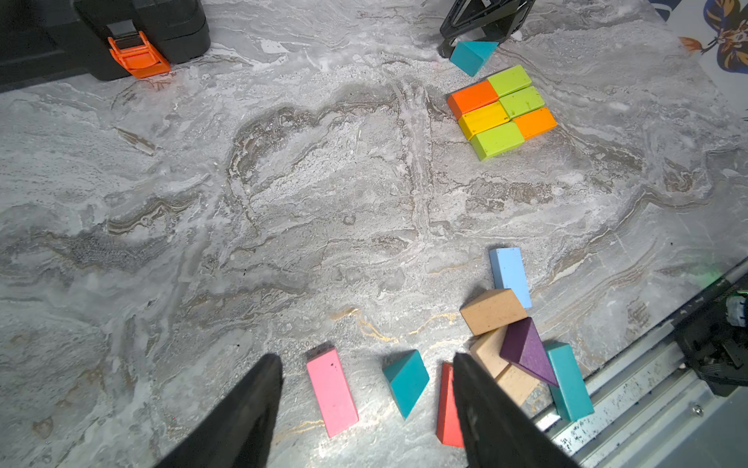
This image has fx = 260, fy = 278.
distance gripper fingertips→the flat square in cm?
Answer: About 34.5 centimetres.
